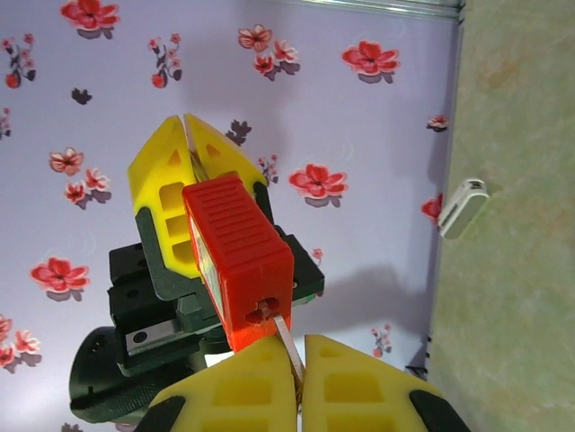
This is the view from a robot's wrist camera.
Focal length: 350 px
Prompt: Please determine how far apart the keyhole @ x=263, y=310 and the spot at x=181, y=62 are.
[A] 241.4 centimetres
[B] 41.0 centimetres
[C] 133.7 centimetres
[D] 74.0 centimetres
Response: D

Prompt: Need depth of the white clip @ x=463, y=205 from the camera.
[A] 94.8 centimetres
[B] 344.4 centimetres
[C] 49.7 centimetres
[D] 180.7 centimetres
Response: C

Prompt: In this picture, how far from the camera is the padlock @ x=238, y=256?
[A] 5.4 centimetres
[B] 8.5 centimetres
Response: B

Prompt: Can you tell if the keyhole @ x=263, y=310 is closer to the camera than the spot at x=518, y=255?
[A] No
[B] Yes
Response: B

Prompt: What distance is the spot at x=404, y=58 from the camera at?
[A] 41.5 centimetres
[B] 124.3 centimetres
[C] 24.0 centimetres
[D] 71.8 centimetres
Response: D

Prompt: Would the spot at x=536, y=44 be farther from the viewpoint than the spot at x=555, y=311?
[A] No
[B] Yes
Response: B

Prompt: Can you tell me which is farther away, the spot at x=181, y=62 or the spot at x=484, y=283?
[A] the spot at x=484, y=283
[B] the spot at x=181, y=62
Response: B

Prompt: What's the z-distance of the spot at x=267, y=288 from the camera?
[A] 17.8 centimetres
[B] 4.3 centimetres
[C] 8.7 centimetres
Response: C

